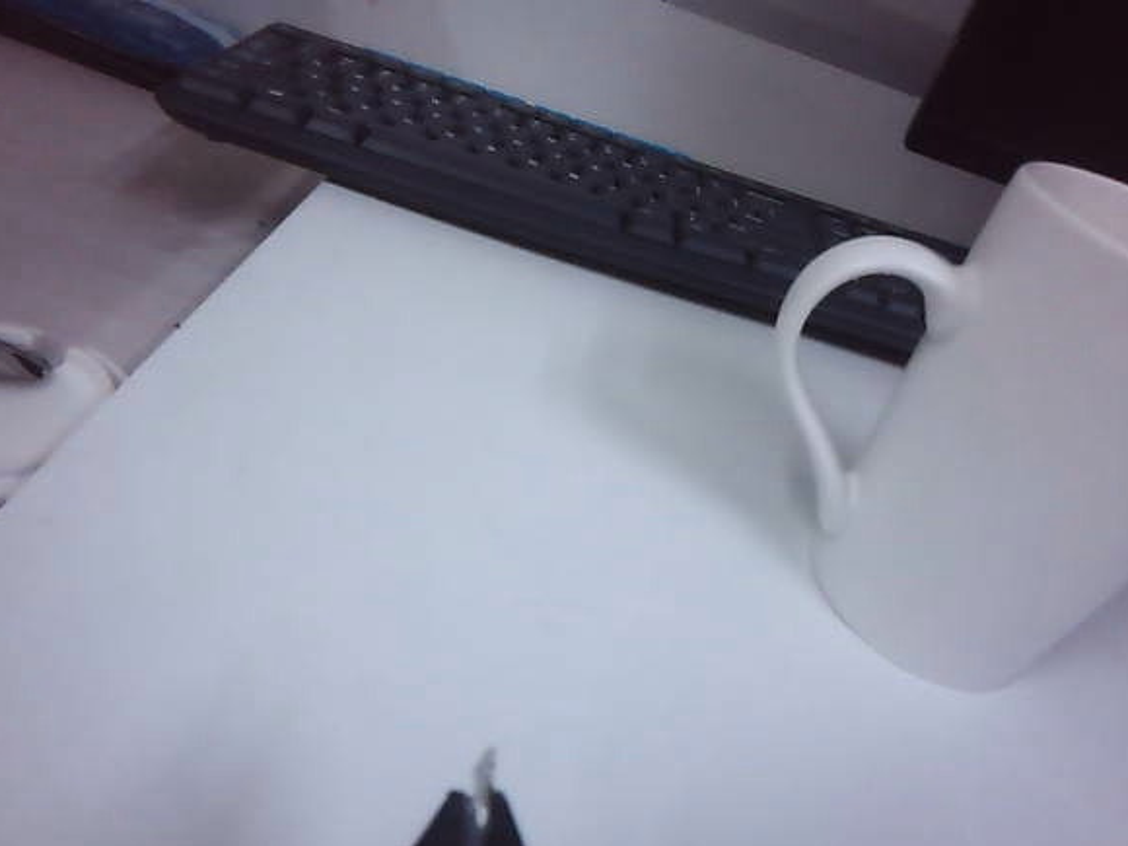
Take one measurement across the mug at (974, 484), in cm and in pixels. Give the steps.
Real span: about 12.2 cm
Endpoints: (974, 244), (974, 689)
Apparent span = 689 - 244 = 445 px
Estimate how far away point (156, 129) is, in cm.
47.9
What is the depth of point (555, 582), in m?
0.234
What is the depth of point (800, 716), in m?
0.225
